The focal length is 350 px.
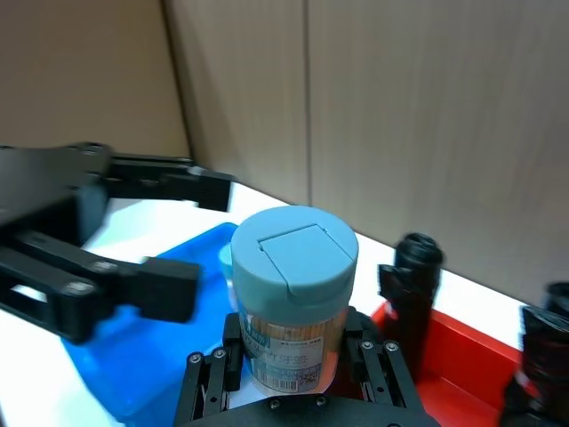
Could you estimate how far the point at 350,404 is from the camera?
109mm

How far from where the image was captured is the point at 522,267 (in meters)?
0.430

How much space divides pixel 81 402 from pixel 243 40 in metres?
0.579

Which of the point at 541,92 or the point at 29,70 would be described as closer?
the point at 541,92

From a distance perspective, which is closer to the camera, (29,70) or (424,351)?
(424,351)

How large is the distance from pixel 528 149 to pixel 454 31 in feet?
0.498

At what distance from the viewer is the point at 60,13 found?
60.7 cm

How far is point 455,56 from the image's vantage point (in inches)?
15.37

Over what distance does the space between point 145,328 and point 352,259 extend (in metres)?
0.392

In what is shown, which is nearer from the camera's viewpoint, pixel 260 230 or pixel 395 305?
pixel 260 230

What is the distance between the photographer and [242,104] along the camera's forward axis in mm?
686

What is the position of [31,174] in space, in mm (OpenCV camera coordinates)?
(-94, -15, 130)

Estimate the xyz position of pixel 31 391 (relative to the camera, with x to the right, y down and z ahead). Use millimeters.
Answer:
(-266, 188, 367)

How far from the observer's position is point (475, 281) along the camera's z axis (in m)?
0.483

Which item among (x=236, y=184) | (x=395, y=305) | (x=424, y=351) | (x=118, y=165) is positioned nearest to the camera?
(x=118, y=165)

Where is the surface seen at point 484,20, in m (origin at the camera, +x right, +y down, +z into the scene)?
(0.209, -0.200, 0.358)

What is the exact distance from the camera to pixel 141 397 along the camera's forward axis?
280mm

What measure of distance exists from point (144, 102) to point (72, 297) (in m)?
0.771

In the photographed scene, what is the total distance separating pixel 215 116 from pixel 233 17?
0.213 metres

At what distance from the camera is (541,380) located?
0.238 metres

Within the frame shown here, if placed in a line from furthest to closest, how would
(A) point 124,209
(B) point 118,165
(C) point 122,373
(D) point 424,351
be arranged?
(A) point 124,209 > (C) point 122,373 > (D) point 424,351 > (B) point 118,165

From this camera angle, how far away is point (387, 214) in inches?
21.42

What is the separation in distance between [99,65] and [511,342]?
2.653ft
